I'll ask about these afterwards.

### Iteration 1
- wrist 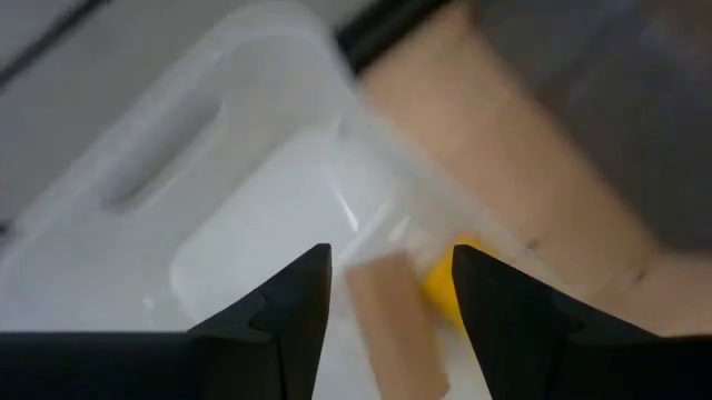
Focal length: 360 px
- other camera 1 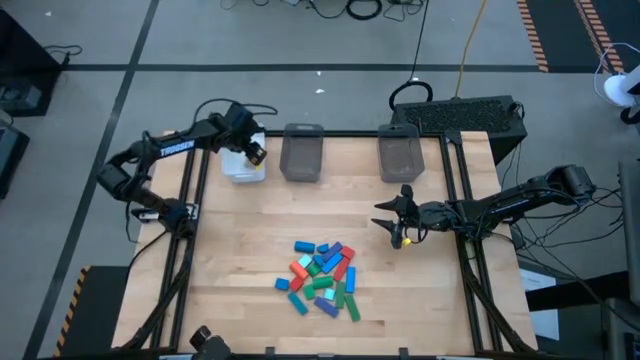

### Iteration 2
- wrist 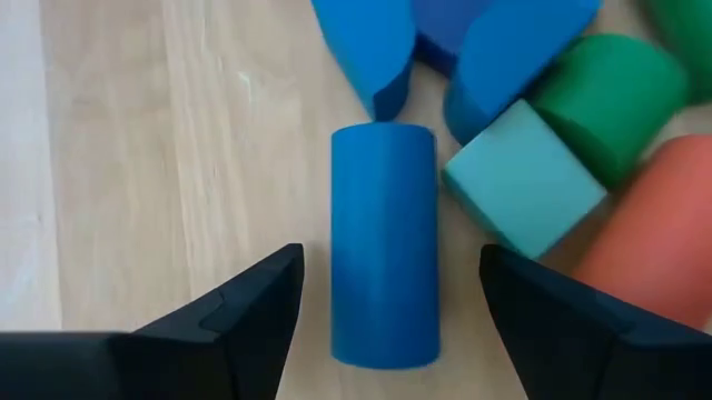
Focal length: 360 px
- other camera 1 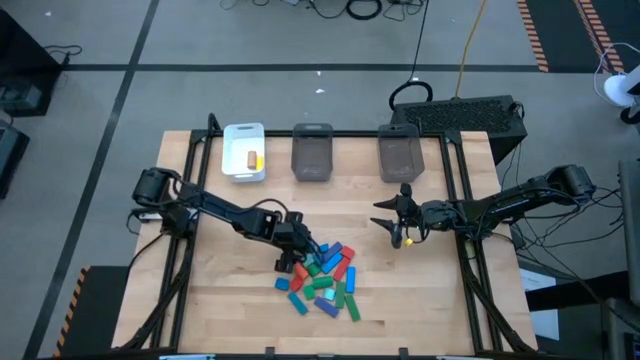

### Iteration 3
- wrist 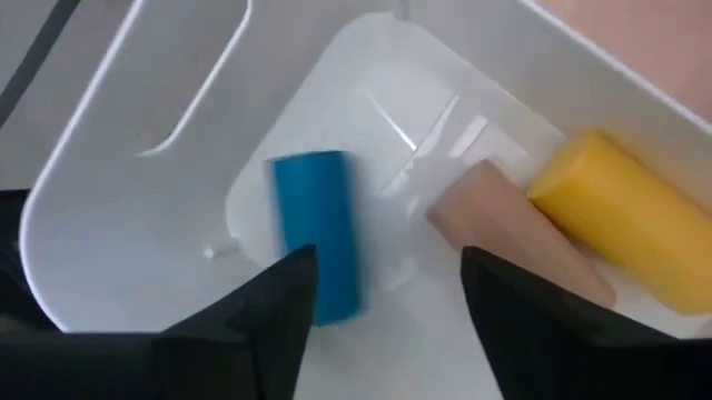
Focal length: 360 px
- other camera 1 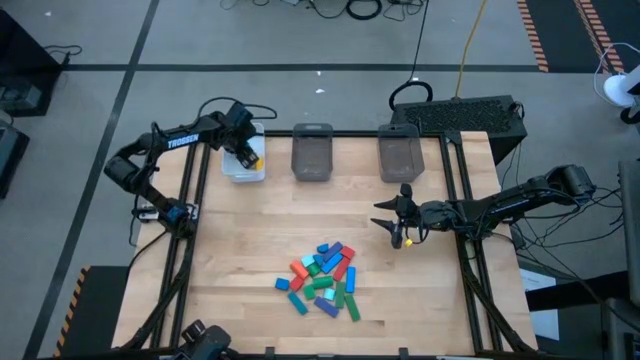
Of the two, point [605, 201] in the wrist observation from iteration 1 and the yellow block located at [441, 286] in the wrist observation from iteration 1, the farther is point [605, 201] in the wrist observation from iteration 1.
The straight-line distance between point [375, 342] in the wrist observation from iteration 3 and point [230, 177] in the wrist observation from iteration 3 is 97 millimetres.
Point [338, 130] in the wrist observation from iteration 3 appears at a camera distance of 154 millimetres.
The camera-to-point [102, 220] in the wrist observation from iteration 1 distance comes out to 145 millimetres.
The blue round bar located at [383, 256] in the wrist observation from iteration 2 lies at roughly 89 millimetres from the camera.
